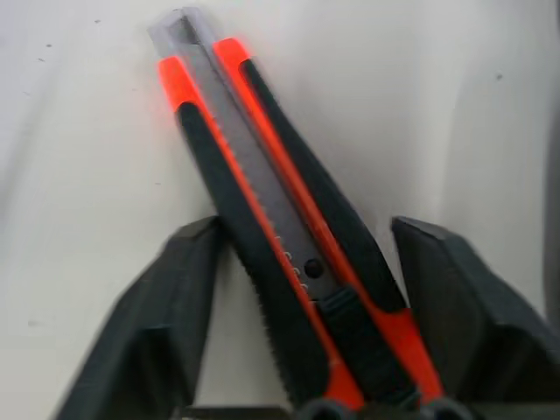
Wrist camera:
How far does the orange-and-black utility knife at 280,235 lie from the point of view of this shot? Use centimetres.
9.1 centimetres.

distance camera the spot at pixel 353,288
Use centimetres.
8.5 centimetres.

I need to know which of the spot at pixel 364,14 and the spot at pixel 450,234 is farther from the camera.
The spot at pixel 364,14.

